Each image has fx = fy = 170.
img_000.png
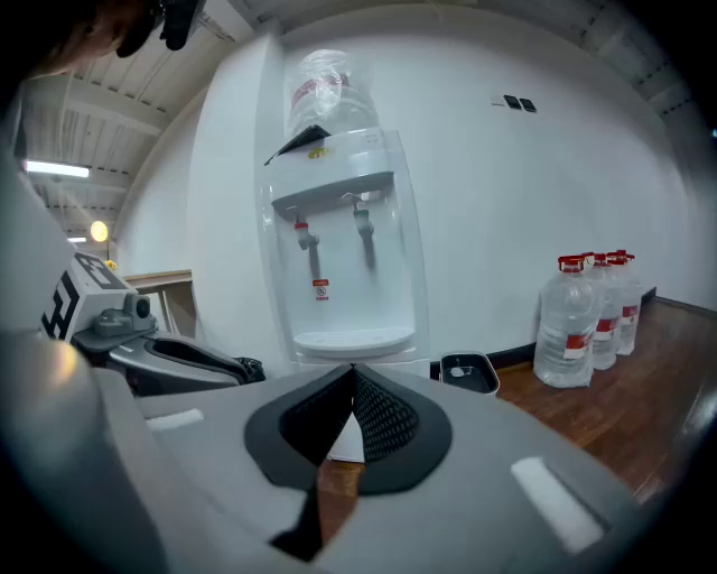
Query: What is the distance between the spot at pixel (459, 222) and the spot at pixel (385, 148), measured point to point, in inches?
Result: 17.8
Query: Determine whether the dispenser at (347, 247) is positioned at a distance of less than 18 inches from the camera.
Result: yep
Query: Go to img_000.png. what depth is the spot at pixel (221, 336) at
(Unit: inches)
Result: 24.3
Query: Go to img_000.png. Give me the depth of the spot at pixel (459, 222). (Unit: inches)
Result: 21.9
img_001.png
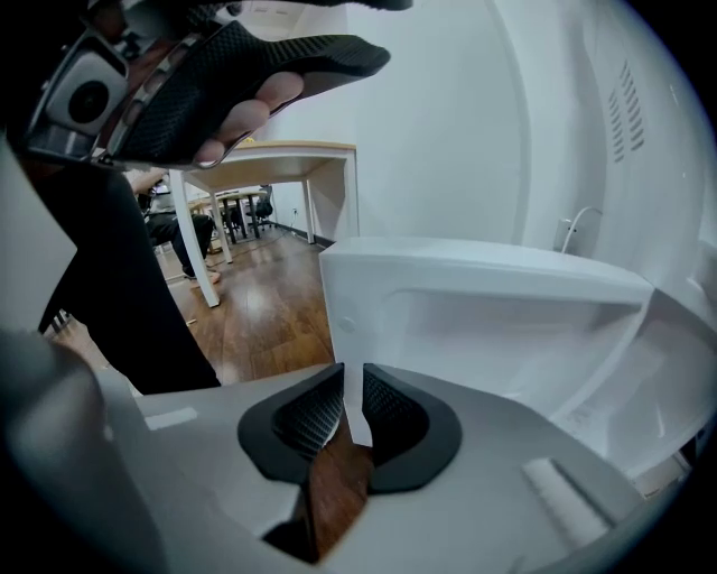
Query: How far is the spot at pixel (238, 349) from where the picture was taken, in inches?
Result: 18.8
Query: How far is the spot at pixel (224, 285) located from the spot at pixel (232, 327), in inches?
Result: 20.4
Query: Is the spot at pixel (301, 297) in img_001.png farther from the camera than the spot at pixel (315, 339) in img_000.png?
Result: yep
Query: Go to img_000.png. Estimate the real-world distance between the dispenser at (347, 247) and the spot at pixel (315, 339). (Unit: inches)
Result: 7.4
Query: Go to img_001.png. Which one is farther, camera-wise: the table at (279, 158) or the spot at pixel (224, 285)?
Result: spot at pixel (224, 285)
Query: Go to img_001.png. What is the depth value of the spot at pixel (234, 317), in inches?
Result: 24.7
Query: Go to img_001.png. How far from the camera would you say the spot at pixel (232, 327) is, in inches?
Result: 22.5
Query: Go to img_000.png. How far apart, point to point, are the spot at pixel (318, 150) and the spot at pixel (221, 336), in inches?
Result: 32.0
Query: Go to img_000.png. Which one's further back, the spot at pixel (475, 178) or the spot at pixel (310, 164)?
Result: spot at pixel (475, 178)
